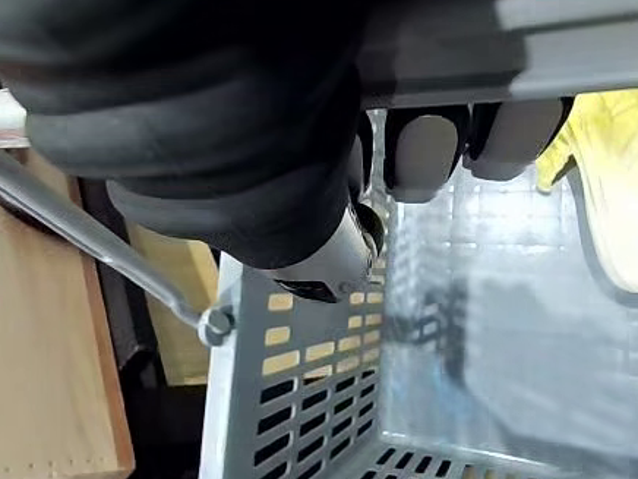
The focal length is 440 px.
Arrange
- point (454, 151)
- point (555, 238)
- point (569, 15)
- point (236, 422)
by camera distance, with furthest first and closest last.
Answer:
point (555, 238) > point (236, 422) > point (454, 151) > point (569, 15)

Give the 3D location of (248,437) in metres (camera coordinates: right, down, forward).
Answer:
(-0.031, 0.088, 0.196)

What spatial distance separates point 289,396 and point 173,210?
18.3cm

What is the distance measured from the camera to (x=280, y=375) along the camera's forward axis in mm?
227

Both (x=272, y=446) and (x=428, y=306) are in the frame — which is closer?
(x=272, y=446)

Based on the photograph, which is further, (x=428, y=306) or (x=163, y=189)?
(x=428, y=306)

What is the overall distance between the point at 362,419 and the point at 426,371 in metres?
0.056

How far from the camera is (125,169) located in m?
0.063

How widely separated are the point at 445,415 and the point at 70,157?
297 mm

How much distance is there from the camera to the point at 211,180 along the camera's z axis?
0.064 metres

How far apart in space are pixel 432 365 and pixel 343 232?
25.0 cm

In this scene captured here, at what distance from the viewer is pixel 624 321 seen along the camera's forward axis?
268mm

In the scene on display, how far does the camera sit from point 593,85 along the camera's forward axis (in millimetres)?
70

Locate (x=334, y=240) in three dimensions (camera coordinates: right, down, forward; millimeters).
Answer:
(3, 0, 87)

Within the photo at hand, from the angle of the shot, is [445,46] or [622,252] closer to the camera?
[445,46]

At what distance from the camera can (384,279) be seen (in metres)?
0.322

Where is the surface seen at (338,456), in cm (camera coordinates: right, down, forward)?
(1.2, 13.4, 27.1)

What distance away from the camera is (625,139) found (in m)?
0.239

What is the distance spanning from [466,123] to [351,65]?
0.109 feet

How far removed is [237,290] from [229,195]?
0.437 ft

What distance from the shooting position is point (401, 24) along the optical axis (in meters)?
0.064

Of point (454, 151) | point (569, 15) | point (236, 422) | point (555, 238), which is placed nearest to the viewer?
point (569, 15)

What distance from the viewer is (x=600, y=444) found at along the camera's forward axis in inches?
10.44
